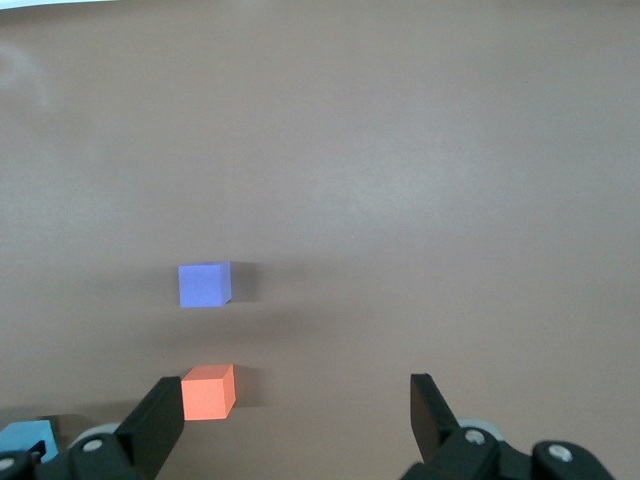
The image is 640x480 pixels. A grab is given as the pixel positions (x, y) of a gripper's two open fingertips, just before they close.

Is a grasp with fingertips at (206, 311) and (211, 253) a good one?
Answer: Yes

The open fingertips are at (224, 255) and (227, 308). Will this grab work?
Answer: Yes

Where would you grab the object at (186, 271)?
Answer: [[193, 257], [218, 308]]

